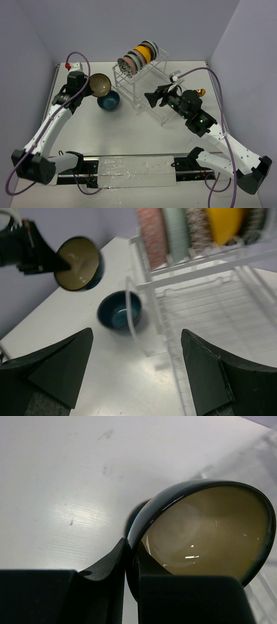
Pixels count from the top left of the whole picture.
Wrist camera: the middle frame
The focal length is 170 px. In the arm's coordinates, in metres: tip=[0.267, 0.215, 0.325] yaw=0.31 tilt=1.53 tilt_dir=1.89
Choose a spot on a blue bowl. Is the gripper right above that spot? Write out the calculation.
Blue bowl: pixel (120, 310)
Going straight down, the gripper lands at: (174, 400)
Error right in the picture ~ -0.151 m
Error up in the picture ~ 0.274 m
Picture right, in the arm's axes = (cos(yaw), sin(yaw)) = (cos(0.31), sin(0.31)) = (0.952, 0.305)
Picture up, in the arm's axes = (-sin(yaw), cos(yaw)) = (-0.305, 0.952)
Move = error right * picture right + error up * picture up = -0.151 * (0.952, 0.305) + 0.274 * (-0.305, 0.952) = (-0.227, 0.215) m
New position = tip + move = (0.267, 0.215) + (-0.227, 0.215) = (0.040, 0.430) m
Length of the move = sqrt((-0.227)**2 + 0.215**2) = 0.313 m
Lined up (within 0.02 m)? 0.313 >= 0.02, so no
